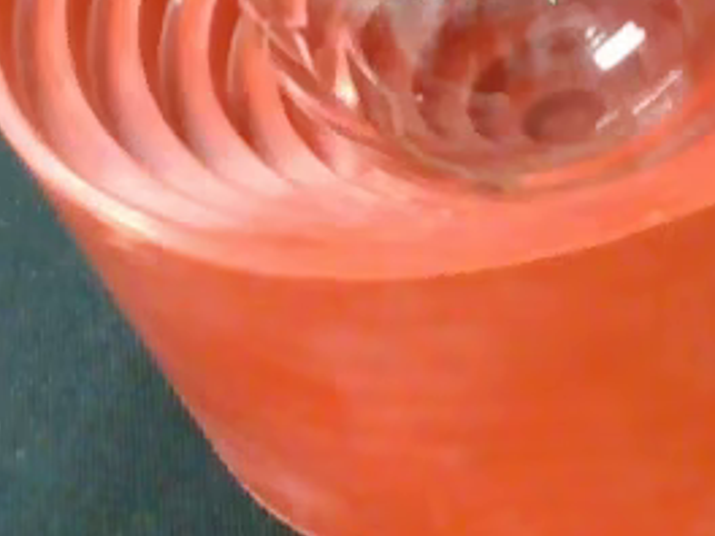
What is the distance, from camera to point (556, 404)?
120 millimetres

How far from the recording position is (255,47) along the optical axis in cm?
15.8

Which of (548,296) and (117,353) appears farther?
(117,353)

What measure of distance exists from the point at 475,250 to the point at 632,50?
0.125 feet

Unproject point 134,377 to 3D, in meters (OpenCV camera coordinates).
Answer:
(-0.024, 0.012, 0.177)

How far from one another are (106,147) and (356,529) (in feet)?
0.132

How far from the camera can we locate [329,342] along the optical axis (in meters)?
0.119

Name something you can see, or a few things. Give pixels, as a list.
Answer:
- red ribbed ring stand (605, 372)

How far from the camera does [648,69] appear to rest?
140mm

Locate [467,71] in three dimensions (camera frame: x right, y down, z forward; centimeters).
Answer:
(0.9, -1.7, 14.1)

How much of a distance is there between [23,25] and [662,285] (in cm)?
6.6

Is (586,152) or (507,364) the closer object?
(507,364)

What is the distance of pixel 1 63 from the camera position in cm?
13.9

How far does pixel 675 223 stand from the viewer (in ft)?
0.350

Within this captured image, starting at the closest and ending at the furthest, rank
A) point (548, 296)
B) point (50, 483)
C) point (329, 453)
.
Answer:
1. point (548, 296)
2. point (329, 453)
3. point (50, 483)

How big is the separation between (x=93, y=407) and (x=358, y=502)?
0.046m

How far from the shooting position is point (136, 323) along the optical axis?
0.143 metres

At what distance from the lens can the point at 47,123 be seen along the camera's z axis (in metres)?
0.137
